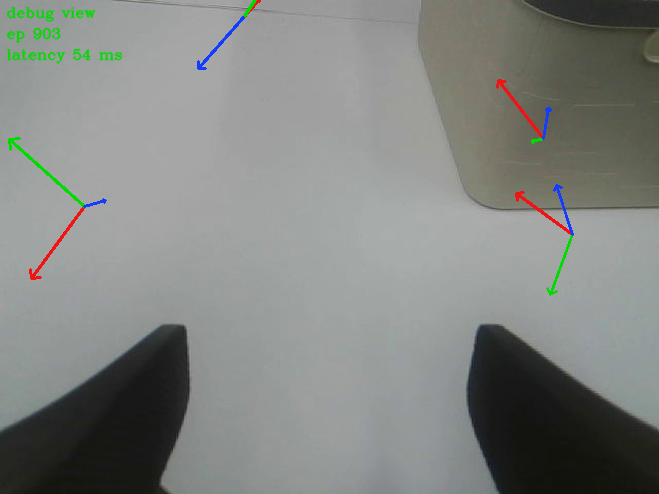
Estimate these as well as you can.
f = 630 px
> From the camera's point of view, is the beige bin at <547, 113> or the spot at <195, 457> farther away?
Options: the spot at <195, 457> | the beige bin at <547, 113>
the beige bin at <547, 113>
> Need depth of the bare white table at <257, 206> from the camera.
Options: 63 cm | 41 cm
41 cm
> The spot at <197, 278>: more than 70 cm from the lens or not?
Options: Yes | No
No
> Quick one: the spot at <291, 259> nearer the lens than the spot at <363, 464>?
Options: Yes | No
No
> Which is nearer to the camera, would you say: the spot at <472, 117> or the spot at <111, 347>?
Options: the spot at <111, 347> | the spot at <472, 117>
the spot at <111, 347>
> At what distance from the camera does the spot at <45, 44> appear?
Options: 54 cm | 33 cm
54 cm
